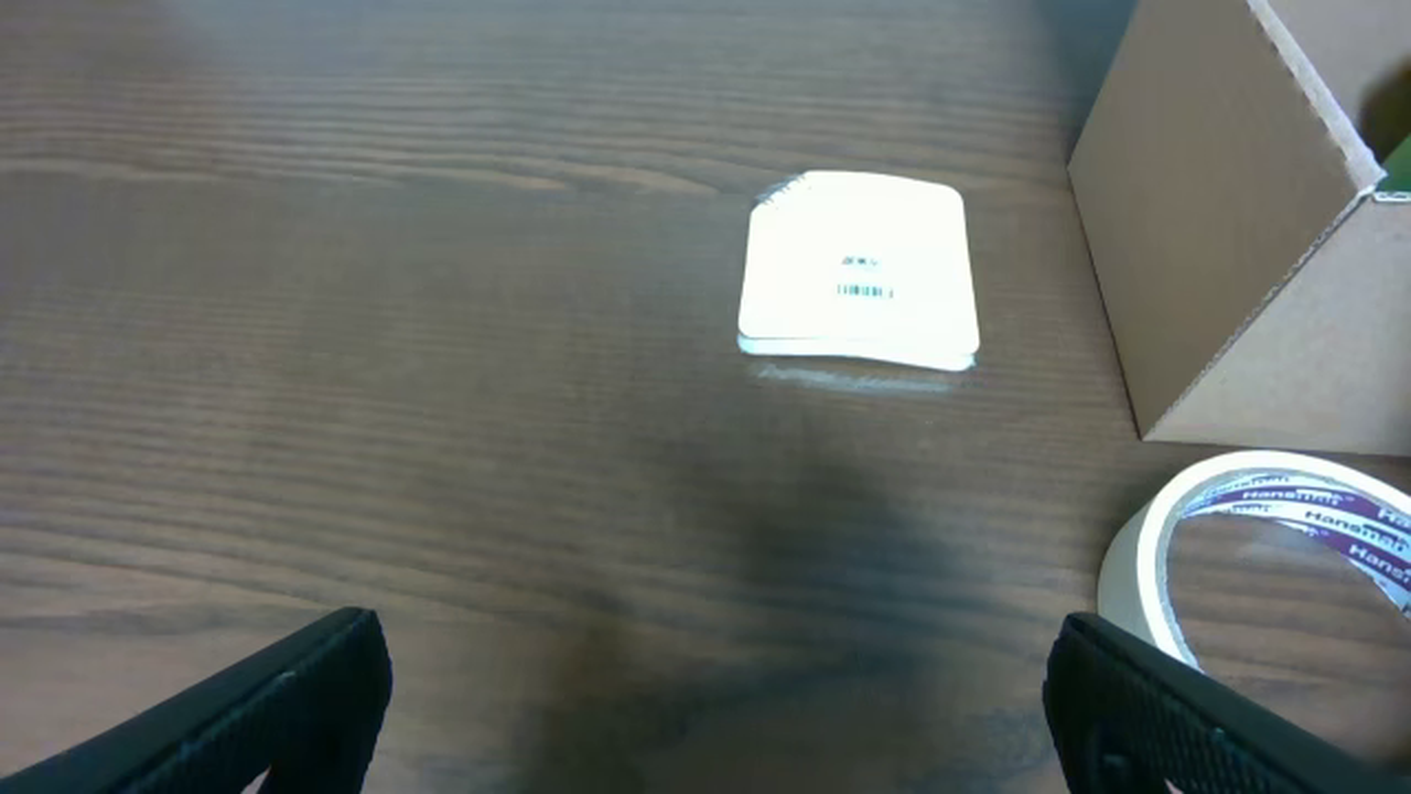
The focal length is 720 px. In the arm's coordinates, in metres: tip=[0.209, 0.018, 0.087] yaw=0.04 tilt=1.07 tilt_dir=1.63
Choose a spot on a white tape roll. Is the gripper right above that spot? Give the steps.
White tape roll: pixel (1295, 488)
Going straight down, the gripper lands at: (716, 765)
Error right in the image: about 0.157 m
Error up in the image: about 0.065 m
Image right, in the arm's axes = (cos(yaw), sin(yaw)) = (cos(0.04), sin(0.04)) = (0.999, 0.040)
Image up, in the arm's axes = (-sin(yaw), cos(yaw)) = (-0.040, 0.999)
Move = error right * image right + error up * image up = 0.157 * (0.999, 0.040) + 0.065 * (-0.040, 0.999) = (0.154, 0.071) m
New position = tip + move = (0.209, 0.018) + (0.154, 0.071) = (0.363, 0.089) m
Distance to move = sqrt(0.154^2 + 0.071^2) = 0.170 m
Lined up (within 0.02 m)? 0.170 >= 0.02, so no
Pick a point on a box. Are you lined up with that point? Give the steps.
Box: pixel (1246, 230)
Going straight down, the gripper lands at: (716, 765)
Error right in the image: about 0.132 m
Error up in the image: about 0.110 m
Image right, in the arm's axes = (cos(yaw), sin(yaw)) = (cos(0.04), sin(0.04)) = (0.999, 0.040)
Image up, in the arm's axes = (-sin(yaw), cos(yaw)) = (-0.040, 0.999)
Move = error right * image right + error up * image up = 0.132 * (0.999, 0.040) + 0.110 * (-0.040, 0.999) = (0.127, 0.115) m
New position = tip + move = (0.209, 0.018) + (0.127, 0.115) = (0.336, 0.133) m
Distance to move = sqrt(0.127^2 + 0.115^2) = 0.171 m
Lined up (within 0.02 m)? 0.171 >= 0.02, so no
